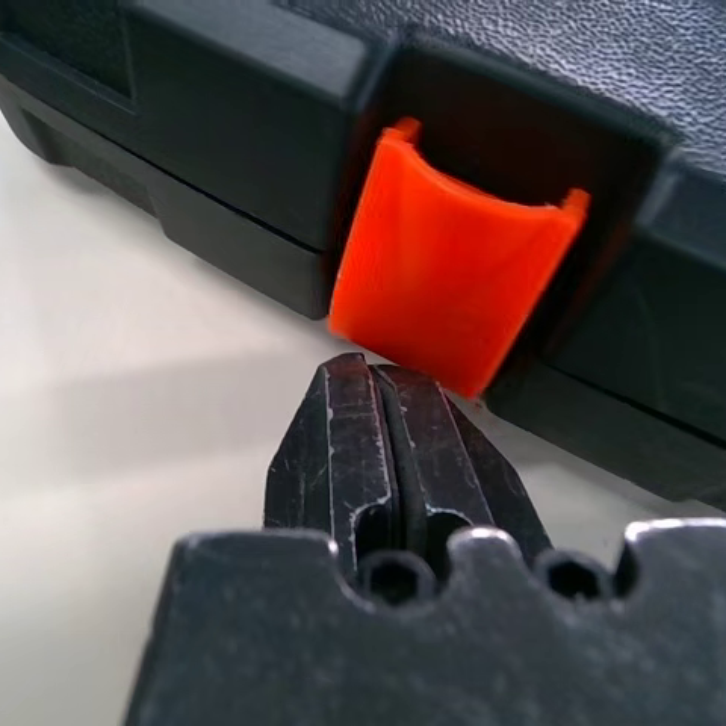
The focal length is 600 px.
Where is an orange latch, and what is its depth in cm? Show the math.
Position in the image: (451, 276)
Edge pixels: (352, 221), (539, 300)
Span in pixels = sqrt((539 - 352)^2 + (300 - 221)^2) = 203 px
True span ≈ 2.7 cm
Distance from the camera = focal length * true span / span in pixels = 600 * 2.7 / 203 = 8.0 cm
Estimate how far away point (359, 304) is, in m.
0.09
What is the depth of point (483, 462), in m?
0.07
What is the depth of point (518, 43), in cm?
6.9
